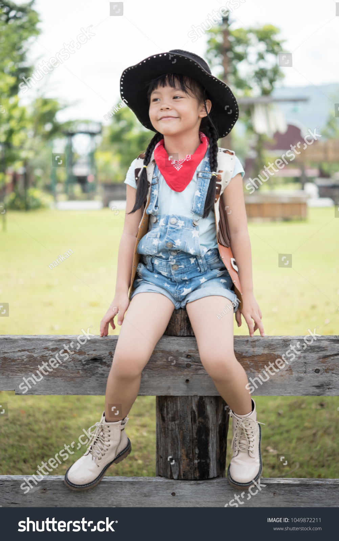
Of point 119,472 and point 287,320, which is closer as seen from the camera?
point 119,472

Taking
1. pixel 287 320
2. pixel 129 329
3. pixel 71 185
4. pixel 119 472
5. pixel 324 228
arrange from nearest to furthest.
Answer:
pixel 129 329, pixel 119 472, pixel 287 320, pixel 324 228, pixel 71 185

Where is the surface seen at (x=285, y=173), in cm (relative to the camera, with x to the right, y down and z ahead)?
(1380, -1151, 5647)

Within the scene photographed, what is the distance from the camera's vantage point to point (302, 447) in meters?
2.68

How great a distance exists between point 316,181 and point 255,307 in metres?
48.4

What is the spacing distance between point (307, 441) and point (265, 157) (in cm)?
2041

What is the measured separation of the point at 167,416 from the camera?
5.86 feet

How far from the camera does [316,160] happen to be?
34406mm

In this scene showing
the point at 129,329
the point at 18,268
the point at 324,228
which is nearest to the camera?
the point at 129,329

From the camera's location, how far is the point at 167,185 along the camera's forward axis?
1.93 metres

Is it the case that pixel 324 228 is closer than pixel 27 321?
No

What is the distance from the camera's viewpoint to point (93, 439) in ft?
5.89

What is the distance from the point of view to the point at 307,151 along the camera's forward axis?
32.3 m

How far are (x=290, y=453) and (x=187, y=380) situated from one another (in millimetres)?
1237

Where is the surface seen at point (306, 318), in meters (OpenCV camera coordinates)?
(1.31, 0.46, 4.56)

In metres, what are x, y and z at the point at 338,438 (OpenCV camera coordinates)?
(0.97, 0.97, 2.74)

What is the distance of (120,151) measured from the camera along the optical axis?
34.1 m

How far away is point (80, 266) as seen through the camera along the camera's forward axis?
7.32 metres

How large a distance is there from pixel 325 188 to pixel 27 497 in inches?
1520

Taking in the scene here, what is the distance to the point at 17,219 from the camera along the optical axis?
15.6m

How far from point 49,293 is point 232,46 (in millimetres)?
11737

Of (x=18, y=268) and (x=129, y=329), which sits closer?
(x=129, y=329)

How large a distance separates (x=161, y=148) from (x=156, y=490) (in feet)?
4.45
